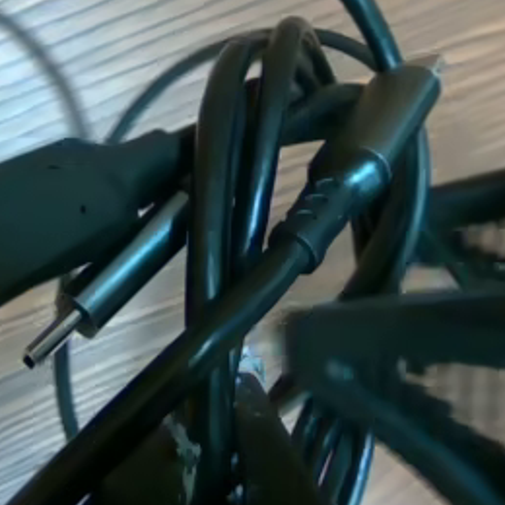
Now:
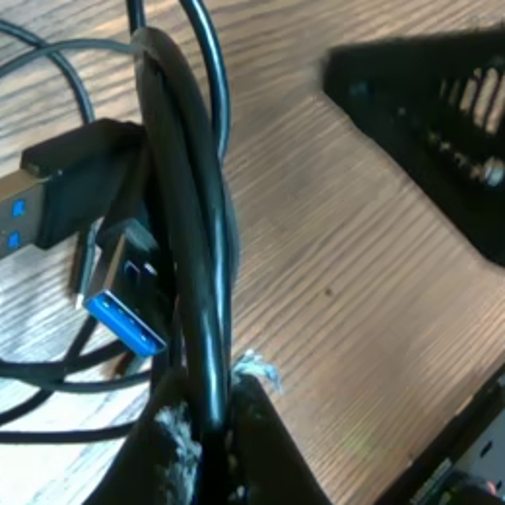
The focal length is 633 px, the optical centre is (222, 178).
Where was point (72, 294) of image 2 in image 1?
hidden
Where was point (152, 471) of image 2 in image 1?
on the gripper
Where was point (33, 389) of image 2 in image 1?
hidden
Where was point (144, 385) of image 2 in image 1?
hidden
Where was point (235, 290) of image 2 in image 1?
hidden
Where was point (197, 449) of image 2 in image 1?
on the gripper
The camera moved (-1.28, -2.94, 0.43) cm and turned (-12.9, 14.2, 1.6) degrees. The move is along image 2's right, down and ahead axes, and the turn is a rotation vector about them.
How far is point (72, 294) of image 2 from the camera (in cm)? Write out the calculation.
In image 1: hidden, so can't triangulate
Depth ≈ 29.8 cm
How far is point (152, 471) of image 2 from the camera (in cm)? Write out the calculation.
In image 1: it moves with the camera, so can't triangulate
Depth ≈ 6.3 cm
